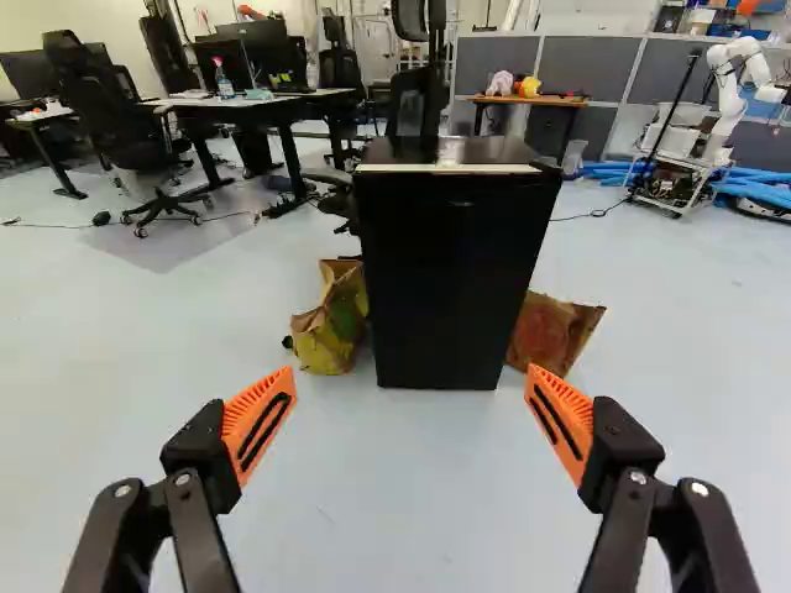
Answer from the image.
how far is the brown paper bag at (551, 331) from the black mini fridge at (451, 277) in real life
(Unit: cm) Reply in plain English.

It's about 54.6cm.

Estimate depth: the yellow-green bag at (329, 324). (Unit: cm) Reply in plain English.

Approximately 113.6cm.

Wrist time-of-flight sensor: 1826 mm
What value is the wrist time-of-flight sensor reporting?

The wrist time-of-flight sensor is reporting 1826 mm.

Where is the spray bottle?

The spray bottle is standing on a desk at the back left.

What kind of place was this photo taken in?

A robotics lab or office

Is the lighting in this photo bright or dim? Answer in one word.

Bright

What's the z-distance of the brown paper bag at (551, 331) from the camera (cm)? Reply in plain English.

Around 110.0cm.

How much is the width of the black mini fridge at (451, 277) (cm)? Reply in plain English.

Roughly 44.3cm.

